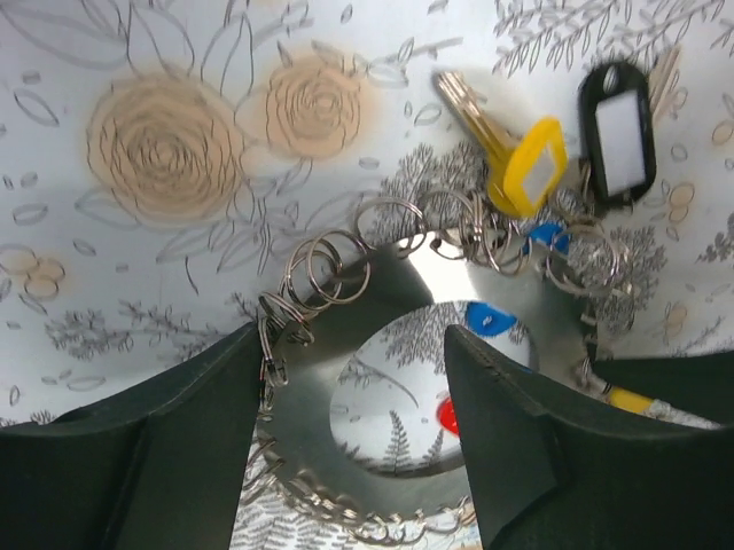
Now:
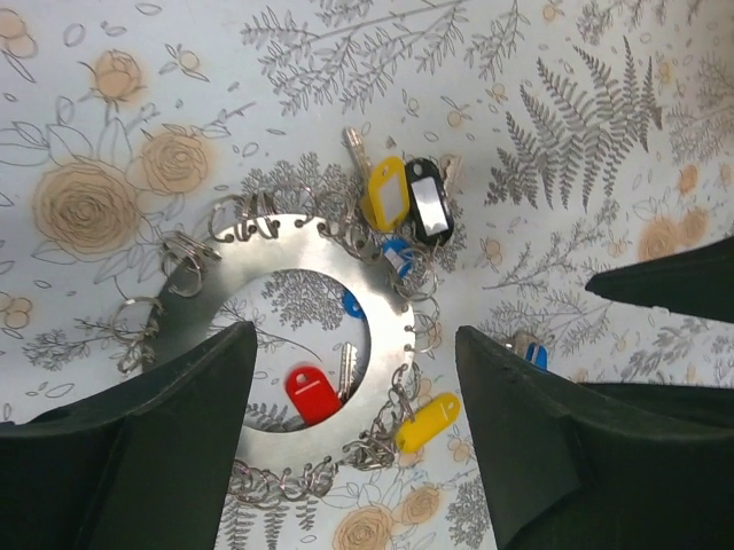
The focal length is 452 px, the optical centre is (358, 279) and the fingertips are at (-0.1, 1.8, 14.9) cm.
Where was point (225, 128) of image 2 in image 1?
[403, 72]
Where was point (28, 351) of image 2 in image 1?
[51, 330]
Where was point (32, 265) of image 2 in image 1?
[74, 219]
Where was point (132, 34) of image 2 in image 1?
out of view
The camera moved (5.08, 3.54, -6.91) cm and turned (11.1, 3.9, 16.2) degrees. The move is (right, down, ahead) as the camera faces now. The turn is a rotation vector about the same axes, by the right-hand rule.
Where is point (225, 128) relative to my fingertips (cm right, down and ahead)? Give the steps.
Same point in image 1: (403, 72)
Lens distortion: small
Corrected for the turn = (403, 72) rotated by (-11.1, -3.9, -16.2) degrees = (327, 170)
Disparity in x = 327 − 225 = 102 px
Pixels from centre = 327 − 358 = -31 px
Depth = (focal length × move right − pixels from centre × move ahead) / disparity = (452 × 5.08 − (-31) × (-6.91)) / 102 = (2296.16 − 214.21) / 102 = 2081.95 / 102 = 20.4 cm
Right of the camera = (x − centre x) × depth / focal length = (225 − 358) × 20.4 / 452 = -6.0 cm
Down from the camera = (y − centre y) × depth / focal length = (128 − 279) × 20.4 / 452 = -6.8 cm
From the fingertips = (right, down, depth) − fingertips = (-6.0, -6.8, 20.4) − (-0.1, 1.8, 14.9) = (-5.9, -8.6, 5.5) cm
Would closing now pinch that exact spot? no
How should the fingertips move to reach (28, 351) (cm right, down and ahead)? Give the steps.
Same point in image 1: (51, 330)
Lens distortion: small
Corrected for the turn = (51, 330) rotated by (-11.1, -3.9, -16.2) degrees = (26, 526)
Disparity in y = 526 − 351 = 175 px
Pixels from centre = 526 − 279 = 247 px
Depth = (focal length × move down − pixels from centre × move ahead) / disparity = (452 × 3.54 − 247 × (-6.91)) / 175 = (1600.08 − (-1706.77)) / 175 = 3306.85 / 175 = 18.9 cm
Right of the camera ≈ -14.0 cm
Down from the camera ≈ 3.1 cm
From the fingertips = (right, down, depth) − fingertips = (-14.0, 3.1, 18.9) − (-0.1, 1.8, 14.9) = (-13.9, 1.3, 4.0) cm
Would closing now pinch that exact spot? no
